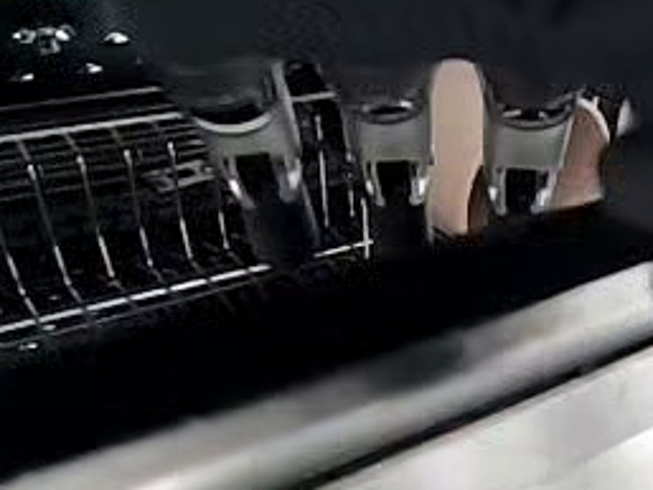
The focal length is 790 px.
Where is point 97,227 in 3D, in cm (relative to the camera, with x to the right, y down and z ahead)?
(-11.8, -0.5, 48.0)

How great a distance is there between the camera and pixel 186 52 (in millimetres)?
98

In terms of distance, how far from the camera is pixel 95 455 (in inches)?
3.98

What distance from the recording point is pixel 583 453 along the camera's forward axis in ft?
0.389

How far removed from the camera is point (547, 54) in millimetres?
70

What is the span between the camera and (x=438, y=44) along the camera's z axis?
8.1 cm

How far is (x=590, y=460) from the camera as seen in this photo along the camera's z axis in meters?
0.120

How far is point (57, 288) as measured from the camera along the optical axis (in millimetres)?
471

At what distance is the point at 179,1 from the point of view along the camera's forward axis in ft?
0.296

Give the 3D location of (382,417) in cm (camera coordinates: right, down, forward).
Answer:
(0.6, 2.1, 9.9)

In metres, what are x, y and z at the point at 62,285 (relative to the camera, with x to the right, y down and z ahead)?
(-0.136, 0.026, 0.473)

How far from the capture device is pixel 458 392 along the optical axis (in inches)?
4.07
